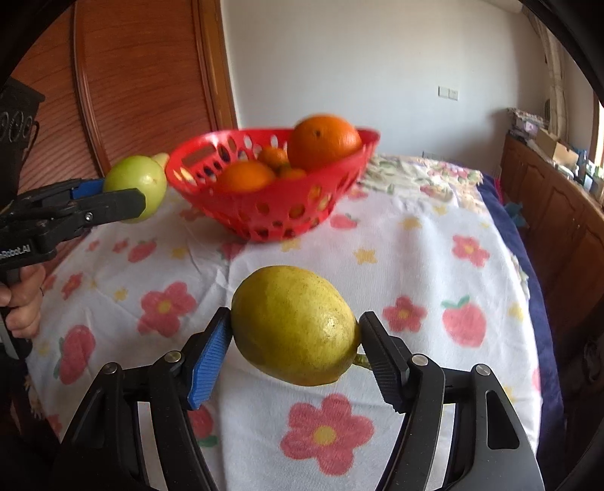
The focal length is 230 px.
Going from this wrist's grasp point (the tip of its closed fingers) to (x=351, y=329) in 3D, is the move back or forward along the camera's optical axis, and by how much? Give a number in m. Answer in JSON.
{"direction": "back", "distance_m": 0.032}

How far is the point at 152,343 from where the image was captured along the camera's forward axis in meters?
0.163

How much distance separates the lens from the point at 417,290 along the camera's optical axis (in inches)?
7.22

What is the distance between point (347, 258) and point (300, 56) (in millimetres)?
2034

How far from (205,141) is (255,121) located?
208.6 centimetres

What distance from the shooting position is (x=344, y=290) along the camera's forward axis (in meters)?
0.195

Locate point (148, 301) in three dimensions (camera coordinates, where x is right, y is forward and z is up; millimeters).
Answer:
(-151, 200, -53)

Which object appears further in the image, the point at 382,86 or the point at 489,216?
the point at 382,86

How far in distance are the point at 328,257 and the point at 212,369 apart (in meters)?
0.168

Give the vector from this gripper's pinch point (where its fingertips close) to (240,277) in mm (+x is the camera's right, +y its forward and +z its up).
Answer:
(-54, 87, 10)

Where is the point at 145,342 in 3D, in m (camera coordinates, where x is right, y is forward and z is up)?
(-0.135, 0.163, -0.083)

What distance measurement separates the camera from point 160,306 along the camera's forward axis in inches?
7.68

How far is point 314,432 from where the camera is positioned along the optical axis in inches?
4.35

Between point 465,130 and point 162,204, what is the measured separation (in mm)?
2083

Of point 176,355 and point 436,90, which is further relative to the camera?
point 436,90

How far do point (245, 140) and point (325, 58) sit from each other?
1.781 metres

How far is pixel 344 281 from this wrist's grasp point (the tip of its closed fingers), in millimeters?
85

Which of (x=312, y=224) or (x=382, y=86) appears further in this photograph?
(x=382, y=86)

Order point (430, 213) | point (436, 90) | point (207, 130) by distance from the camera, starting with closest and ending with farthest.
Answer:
point (430, 213) < point (207, 130) < point (436, 90)

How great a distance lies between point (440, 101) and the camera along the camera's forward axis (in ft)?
4.204

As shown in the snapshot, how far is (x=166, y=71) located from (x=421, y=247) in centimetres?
119.8

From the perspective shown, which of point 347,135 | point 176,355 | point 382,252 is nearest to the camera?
point 176,355

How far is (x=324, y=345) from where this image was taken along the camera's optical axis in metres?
0.089

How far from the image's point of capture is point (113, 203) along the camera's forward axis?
0.104 m

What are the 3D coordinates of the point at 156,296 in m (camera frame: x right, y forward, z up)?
(-0.143, 0.205, -0.048)

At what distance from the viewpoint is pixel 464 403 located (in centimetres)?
5.1

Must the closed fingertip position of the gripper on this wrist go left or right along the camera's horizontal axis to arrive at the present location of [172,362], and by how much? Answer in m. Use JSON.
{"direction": "left", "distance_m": 0.045}
